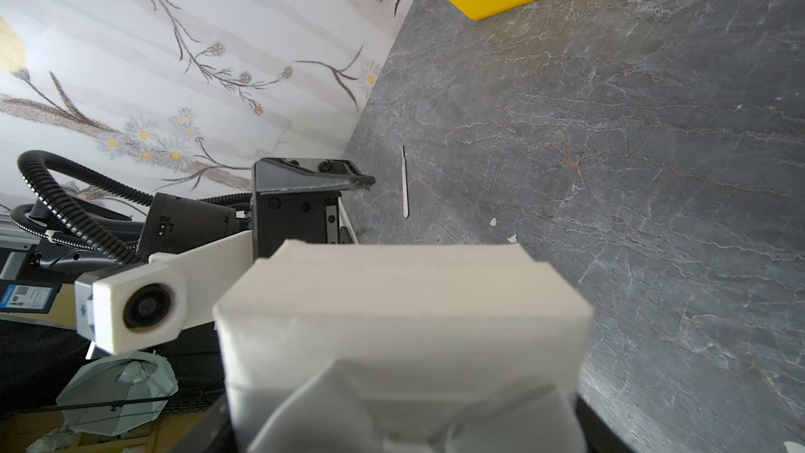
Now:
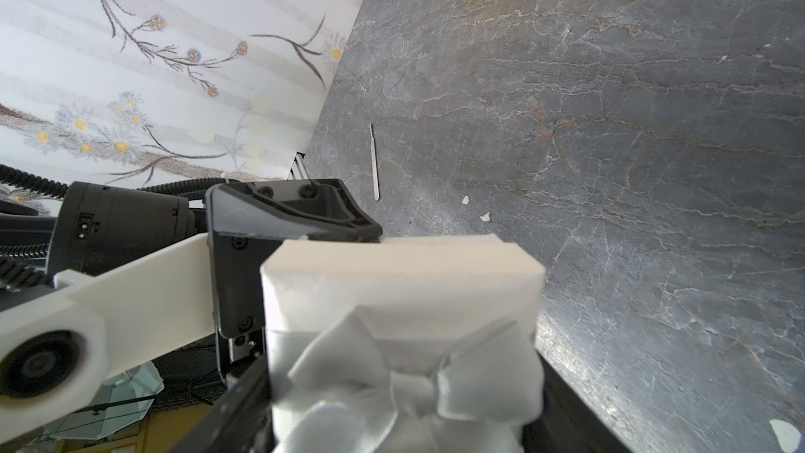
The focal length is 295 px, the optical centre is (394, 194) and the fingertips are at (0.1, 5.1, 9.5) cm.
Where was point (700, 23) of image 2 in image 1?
[718, 75]
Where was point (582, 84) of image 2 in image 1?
[607, 122]
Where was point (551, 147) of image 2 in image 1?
[577, 178]
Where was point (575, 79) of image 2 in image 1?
[601, 117]
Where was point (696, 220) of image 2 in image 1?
[713, 251]
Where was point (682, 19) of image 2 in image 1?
[700, 70]
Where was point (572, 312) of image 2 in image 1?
[595, 332]
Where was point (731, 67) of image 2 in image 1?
[746, 116]
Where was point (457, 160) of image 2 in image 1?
[486, 185]
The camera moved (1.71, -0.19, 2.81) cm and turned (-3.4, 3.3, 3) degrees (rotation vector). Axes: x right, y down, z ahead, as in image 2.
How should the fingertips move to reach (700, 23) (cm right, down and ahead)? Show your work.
In image 1: (718, 75)
Lens distortion: small, but non-square pixels can throw off triangulation
Depth by eye ~ 17.9 cm
Right of the camera ~ 18.7 cm
Down from the camera ~ -9.7 cm
Offset = (right, down, depth) - fingertips = (18.7, -9.7, 17.9) - (0.1, 5.1, 9.5) = (18.6, -14.8, 8.4) cm
Is that point where the fingertips would close? no
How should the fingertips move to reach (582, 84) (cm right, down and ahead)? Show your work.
In image 1: (607, 122)
Lens distortion: small, but non-square pixels can throw off triangulation
Depth by eye ~ 22.7 cm
Right of the camera ~ 14.5 cm
Down from the camera ~ -7.9 cm
Offset = (right, down, depth) - fingertips = (14.5, -7.9, 22.7) - (0.1, 5.1, 9.5) = (14.4, -13.0, 13.2) cm
Is that point where the fingertips would close? no
